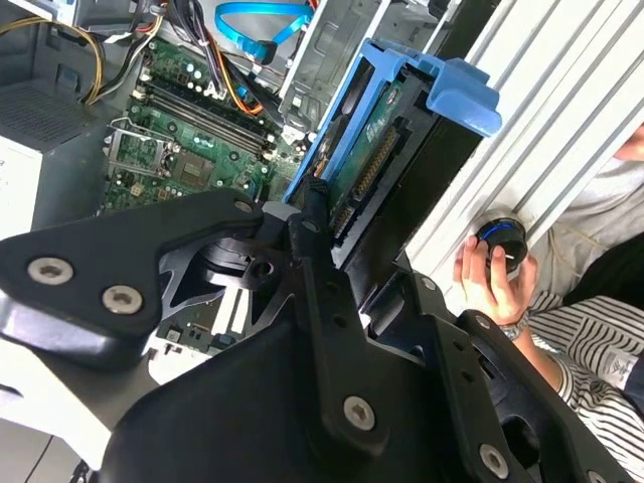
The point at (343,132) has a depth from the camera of 161 mm.
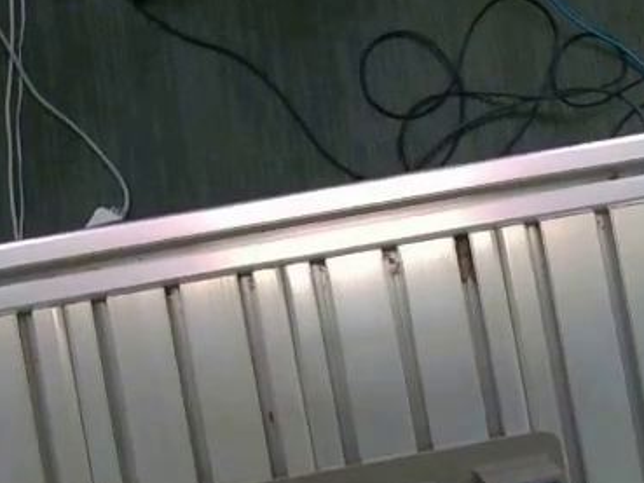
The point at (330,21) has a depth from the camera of 1273 mm.
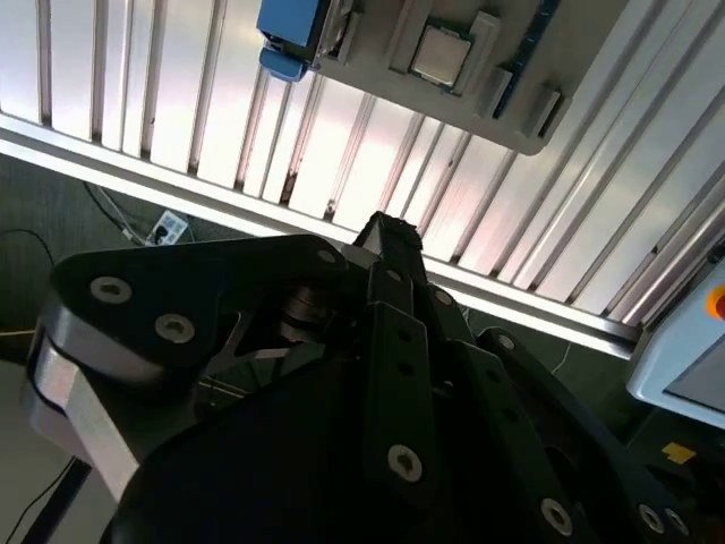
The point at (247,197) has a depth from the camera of 385 mm.
